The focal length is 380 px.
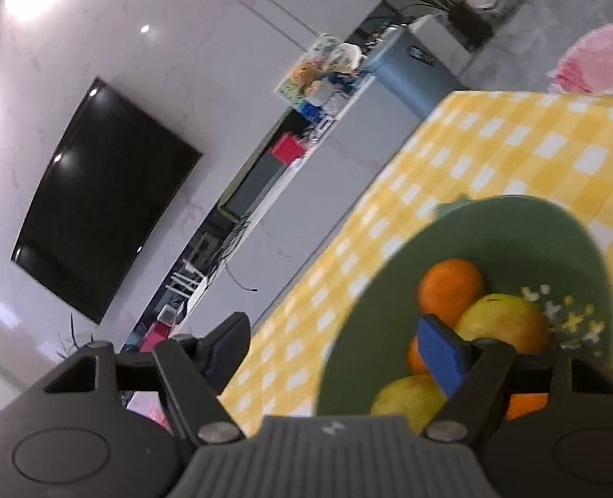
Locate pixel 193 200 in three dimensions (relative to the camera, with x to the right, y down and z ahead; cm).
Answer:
(-57.6, -24.4, 192.0)

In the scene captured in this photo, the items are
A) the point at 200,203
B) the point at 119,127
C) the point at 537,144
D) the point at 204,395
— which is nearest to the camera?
the point at 204,395

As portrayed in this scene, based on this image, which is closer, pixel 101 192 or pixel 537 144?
pixel 537 144

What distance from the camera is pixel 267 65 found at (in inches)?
67.67

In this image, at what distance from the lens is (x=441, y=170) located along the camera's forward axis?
438 millimetres

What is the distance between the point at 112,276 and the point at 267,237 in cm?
92.6

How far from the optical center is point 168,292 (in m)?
2.072

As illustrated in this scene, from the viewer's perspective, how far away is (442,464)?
0.049m

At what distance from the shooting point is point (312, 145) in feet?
5.588

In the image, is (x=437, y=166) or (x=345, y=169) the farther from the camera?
(x=345, y=169)

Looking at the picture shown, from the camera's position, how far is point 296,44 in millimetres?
1696

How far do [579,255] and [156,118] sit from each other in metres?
1.826

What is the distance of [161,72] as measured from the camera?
1658mm

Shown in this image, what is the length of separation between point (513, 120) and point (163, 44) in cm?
177.0

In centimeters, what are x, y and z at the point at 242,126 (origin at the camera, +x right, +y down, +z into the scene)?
(-31.9, -59.1, 181.4)

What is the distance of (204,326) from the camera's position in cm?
188.4

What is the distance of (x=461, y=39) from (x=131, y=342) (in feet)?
8.207

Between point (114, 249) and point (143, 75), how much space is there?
2.937 ft

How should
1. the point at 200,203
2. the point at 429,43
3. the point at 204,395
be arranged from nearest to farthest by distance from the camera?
the point at 204,395, the point at 429,43, the point at 200,203

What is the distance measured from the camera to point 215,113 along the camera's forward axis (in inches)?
69.78

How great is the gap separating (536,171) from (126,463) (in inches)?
13.75

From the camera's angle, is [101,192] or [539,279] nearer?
[539,279]

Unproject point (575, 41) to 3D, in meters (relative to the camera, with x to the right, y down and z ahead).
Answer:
(0.907, -0.699, 0.941)
